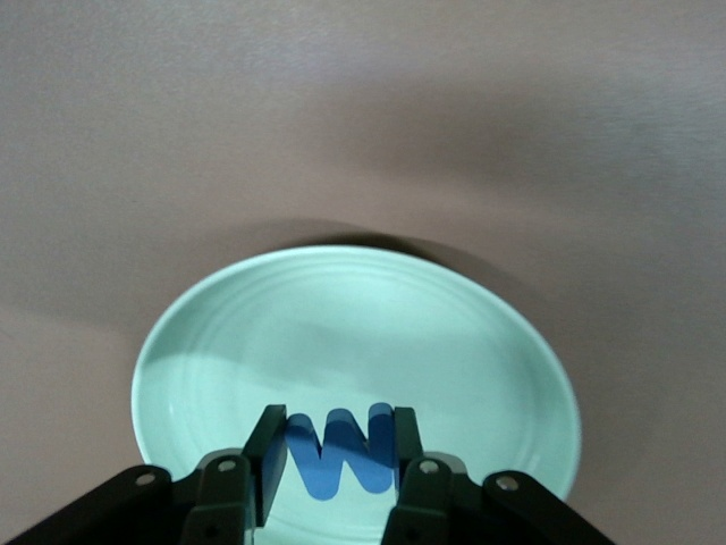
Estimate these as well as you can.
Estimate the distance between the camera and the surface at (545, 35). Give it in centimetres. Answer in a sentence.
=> In this image, the depth of the surface at (545, 35) is roughly 14.9 cm.
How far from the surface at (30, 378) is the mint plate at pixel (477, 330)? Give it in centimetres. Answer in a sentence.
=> The segment joining the mint plate at pixel (477, 330) and the surface at (30, 378) has a length of 23.2 cm.
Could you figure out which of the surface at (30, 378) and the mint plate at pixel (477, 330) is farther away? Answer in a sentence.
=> Checking the surface at (30, 378) against the mint plate at pixel (477, 330), the farther from the camera turns out to be the surface at (30, 378).
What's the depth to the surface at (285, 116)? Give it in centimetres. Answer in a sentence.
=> The z-distance from the camera to the surface at (285, 116) is 16.7 cm.
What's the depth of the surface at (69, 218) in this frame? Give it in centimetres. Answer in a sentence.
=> The estimated depth of the surface at (69, 218) from the camera is 19.1 cm.
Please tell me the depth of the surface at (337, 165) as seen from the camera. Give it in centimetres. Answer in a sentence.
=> From where the picture was taken, the surface at (337, 165) is about 17.2 cm away.
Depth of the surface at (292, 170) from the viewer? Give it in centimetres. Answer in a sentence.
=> Measured from the camera, the surface at (292, 170) is 17.5 cm away.
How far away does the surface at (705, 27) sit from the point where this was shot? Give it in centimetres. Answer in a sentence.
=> In camera coordinates, the surface at (705, 27) has a depth of 14.5 cm.
